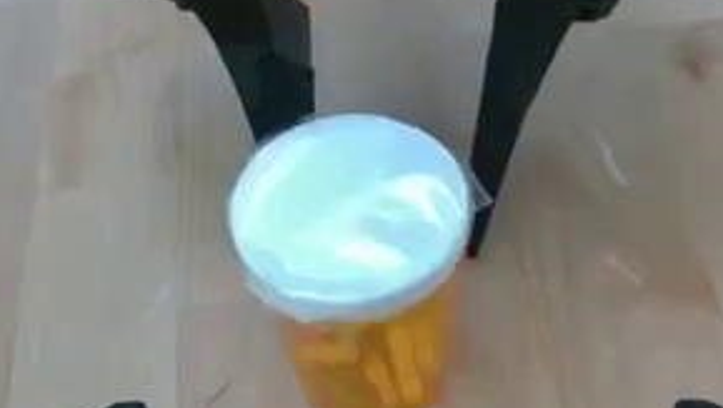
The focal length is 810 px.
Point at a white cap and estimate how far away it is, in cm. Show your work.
Location: (348, 201)
Edges: (231, 219), (469, 219)
Size in pixels = 469 - 231 = 238 px
Physical size ≈ 4.5 cm
Depth = focal length * physical size / size in pixels = 810 * 4.5 / 238 = 15.3 cm
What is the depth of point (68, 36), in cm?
29.3
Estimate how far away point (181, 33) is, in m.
0.287
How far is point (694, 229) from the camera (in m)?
0.217
